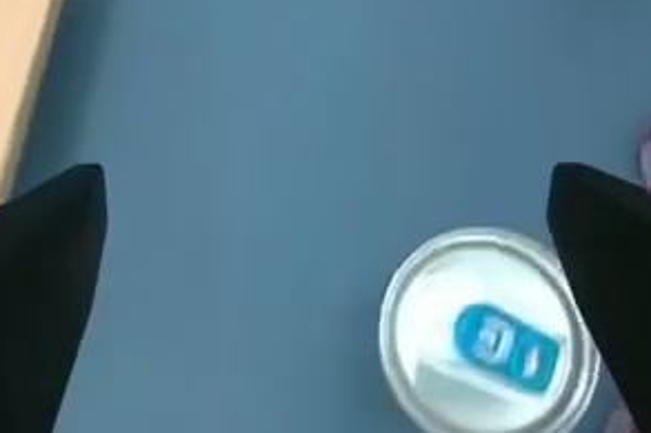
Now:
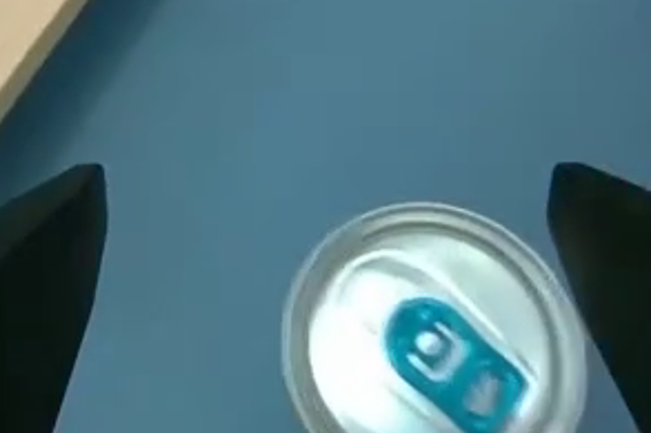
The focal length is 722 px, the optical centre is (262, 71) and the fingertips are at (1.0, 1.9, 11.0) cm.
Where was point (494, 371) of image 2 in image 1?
[536, 348]
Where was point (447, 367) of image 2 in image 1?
[502, 349]
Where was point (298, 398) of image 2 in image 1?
[393, 376]
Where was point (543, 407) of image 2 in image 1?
[574, 364]
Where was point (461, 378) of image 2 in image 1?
[512, 356]
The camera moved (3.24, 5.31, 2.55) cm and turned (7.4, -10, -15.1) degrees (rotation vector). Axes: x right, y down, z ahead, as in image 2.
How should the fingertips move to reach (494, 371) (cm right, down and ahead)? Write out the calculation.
Match in image 1: (536, 348)
Lens distortion: small
With the camera's turn undone = (536, 348) rotated by (-7.4, 10, 15.1) degrees = (605, 580)
Parallax in y = 580 − 371 = 209 px
Pixels from centre = 580 − 71 = 509 px
Depth = (focal length × move down − pixels from centre × move ahead) ÷ parallax = (722 × 5.31 − 509 × 2.55) ÷ 209 = (3833.82 − 1297.95) ÷ 209 = 2535.87 ÷ 209 = 12.1 cm
Right of the camera = (x − centre x) × depth ÷ focal length = (494 − 262) × 12.1 ÷ 722 = 3.9 cm
Down from the camera = (y − centre y) × depth ÷ focal length = (371 − 71) × 12.1 ÷ 722 = 5.0 cm
From the fingertips = (right, down, depth) − fingertips = (3.9, 5.0, 12.1) − (1.0, 1.9, 11.0) = (2.9, 3.1, 1.1) cm
Is that point where the fingertips would close? no
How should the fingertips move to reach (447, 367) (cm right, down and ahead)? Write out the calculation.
Match in image 1: (502, 349)
Lens distortion: small
With the camera's turn undone = (502, 349) rotated by (-7.4, 10, 15.1) degrees = (565, 567)
Parallax in y = 567 − 367 = 200 px
Pixels from centre = 567 − 71 = 496 px
Depth = (focal length × move down − pixels from centre × move ahead) ÷ parallax = (722 × 5.31 − 496 × 2.55) ÷ 200 = (3833.82 − 1264.8) ÷ 200 = 2569.02 ÷ 200 = 12.8 cm
Right of the camera = (x − centre x) × depth ÷ focal length = (447 − 262) × 12.8 ÷ 722 = 3.3 cm
Down from the camera = (y − centre y) × depth ÷ focal length = (367 − 71) × 12.8 ÷ 722 = 5.2 cm
From the fingertips = (right, down, depth) − fingertips = (3.3, 5.2, 12.8) − (1.0, 1.9, 11.0) = (2.3, 3.3, 1.8) cm
Is that point where the fingertips would close? no
